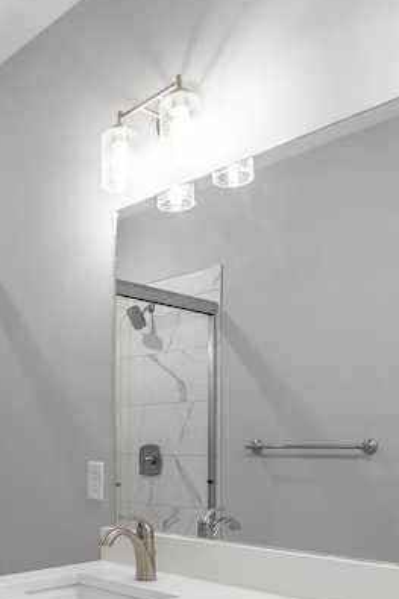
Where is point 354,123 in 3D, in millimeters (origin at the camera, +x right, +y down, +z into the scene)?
(302, -334, 1579)

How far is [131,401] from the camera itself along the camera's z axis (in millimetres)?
1896

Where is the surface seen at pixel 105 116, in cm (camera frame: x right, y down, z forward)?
(-28, -51, 215)

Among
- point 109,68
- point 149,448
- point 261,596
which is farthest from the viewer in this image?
point 109,68

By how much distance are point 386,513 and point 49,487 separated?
1.12 metres

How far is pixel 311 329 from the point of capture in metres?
1.56

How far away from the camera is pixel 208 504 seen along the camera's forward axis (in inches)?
65.3

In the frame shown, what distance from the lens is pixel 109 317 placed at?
2020 mm

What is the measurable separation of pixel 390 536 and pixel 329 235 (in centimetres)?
64

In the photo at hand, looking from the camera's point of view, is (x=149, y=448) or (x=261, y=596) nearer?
(x=261, y=596)

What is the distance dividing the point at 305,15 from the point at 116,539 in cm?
127

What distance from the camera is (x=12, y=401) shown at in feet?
7.52

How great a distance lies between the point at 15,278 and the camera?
93.8 inches

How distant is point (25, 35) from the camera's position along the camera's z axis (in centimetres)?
247

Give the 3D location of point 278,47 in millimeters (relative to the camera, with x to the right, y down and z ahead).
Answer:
(162, -534, 1754)

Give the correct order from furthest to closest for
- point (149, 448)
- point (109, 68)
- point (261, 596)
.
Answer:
point (109, 68)
point (149, 448)
point (261, 596)

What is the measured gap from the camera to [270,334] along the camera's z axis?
1.62 metres

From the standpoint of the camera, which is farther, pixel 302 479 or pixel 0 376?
pixel 0 376

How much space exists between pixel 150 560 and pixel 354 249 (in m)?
0.84

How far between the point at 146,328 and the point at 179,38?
74 centimetres

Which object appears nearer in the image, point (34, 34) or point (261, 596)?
point (261, 596)

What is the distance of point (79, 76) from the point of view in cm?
227

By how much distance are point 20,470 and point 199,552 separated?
82 cm
